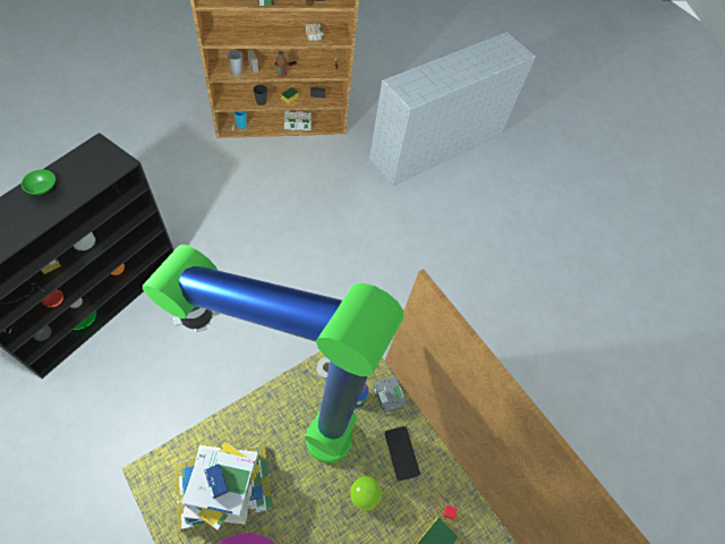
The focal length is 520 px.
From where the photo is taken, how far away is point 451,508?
1.416m

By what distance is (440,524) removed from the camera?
1392 mm

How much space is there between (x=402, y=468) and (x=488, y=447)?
46.2 centimetres

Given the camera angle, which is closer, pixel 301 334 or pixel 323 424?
pixel 301 334

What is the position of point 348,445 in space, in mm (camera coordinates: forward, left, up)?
(1465, 40, -489)

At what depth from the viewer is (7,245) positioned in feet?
5.826

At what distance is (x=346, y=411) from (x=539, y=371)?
1.702 meters

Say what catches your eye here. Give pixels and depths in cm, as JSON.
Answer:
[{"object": "phone", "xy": [402, 453], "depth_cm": 149.5}, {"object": "box", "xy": [233, 478], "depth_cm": 130.7}]

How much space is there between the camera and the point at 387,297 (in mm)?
803

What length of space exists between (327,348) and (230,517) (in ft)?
2.485

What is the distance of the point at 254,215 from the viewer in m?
2.838

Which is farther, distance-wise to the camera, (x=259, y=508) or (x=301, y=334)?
(x=259, y=508)

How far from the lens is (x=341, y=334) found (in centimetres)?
76.3

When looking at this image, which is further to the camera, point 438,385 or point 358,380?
point 438,385

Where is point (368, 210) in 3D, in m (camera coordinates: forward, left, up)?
(2.936, -0.035, 0.348)

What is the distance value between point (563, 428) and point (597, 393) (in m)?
0.269

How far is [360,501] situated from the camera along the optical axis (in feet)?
4.479

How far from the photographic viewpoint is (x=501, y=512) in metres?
1.979
